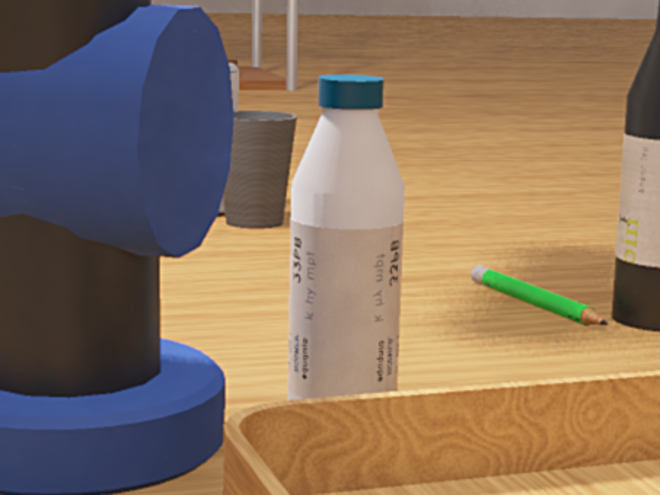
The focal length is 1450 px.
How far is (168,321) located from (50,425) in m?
0.29

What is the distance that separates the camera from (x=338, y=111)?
65.6 cm

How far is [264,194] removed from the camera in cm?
113.0

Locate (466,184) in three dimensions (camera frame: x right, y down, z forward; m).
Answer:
(0.130, -0.060, 1.375)

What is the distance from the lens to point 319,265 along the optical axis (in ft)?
2.16

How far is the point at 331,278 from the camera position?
658 mm

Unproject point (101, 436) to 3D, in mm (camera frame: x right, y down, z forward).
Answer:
(-92, 76, 582)

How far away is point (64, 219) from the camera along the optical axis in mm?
584

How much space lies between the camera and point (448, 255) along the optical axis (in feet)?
3.48

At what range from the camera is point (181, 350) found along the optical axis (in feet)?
2.22

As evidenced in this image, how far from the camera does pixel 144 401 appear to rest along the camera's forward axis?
1.974ft

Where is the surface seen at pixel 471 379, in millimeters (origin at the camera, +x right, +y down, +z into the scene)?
(75, 70, 760)

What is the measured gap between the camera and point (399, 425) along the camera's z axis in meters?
0.59
